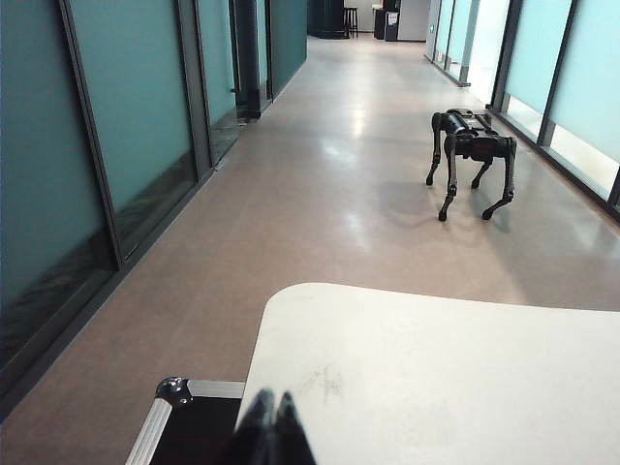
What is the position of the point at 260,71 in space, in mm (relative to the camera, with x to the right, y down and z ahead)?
(-417, -1169, 3168)

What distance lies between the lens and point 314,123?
126.09 inches

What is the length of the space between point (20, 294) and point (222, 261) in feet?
2.144

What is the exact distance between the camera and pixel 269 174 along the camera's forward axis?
94.71 inches

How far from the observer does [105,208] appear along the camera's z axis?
1.528 metres

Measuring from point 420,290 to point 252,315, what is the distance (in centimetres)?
58.7

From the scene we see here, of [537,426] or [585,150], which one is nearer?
[537,426]

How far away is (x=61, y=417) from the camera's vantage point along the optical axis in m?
1.088

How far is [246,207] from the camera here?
81.58 inches

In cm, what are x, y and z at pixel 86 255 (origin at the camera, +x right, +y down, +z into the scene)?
(-77.1, 7.1, 147.2)

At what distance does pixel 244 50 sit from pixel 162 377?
2.400m

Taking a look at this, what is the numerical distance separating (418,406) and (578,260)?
1.705 m

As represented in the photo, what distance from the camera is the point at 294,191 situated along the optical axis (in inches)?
87.65

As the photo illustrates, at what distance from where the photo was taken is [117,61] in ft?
5.081

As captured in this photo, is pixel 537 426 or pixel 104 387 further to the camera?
pixel 104 387

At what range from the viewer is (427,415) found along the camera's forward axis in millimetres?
306

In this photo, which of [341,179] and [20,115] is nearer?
[20,115]

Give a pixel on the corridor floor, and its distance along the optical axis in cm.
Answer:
[320,185], 228.9 cm
